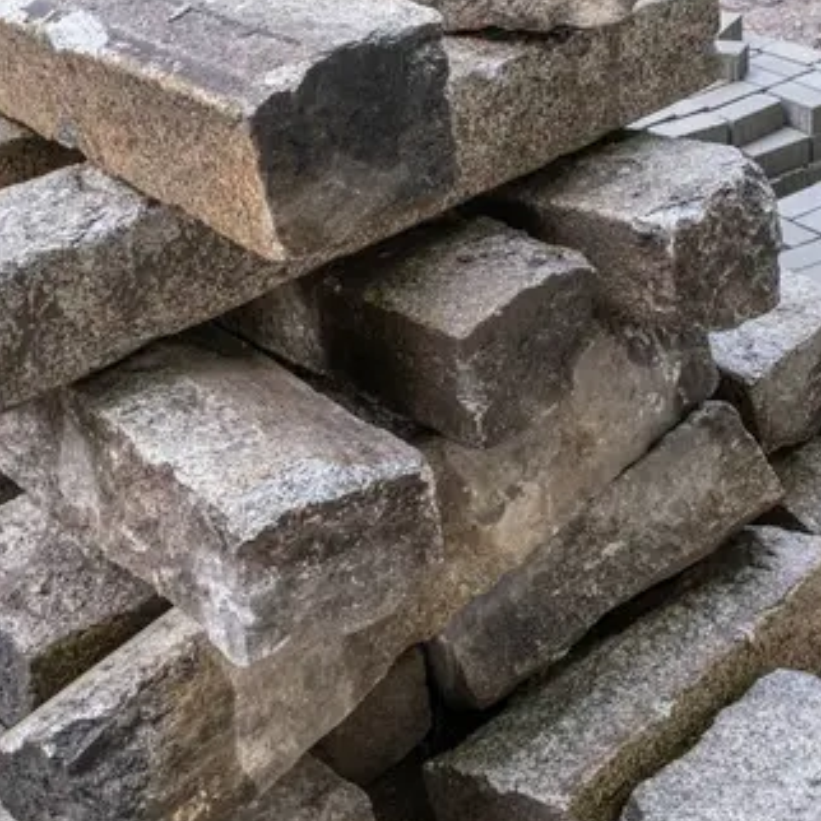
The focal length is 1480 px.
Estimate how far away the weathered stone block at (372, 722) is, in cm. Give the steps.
Opposite edges: (423, 651), (321, 760)
True span ≈ 32.3 cm
Span in the image = √((423 − 321)² + (760 − 651)²) = 149 px
Distance = focal length × true span / span in the image = 1480 × 32.3 / 149 = 320.8 cm
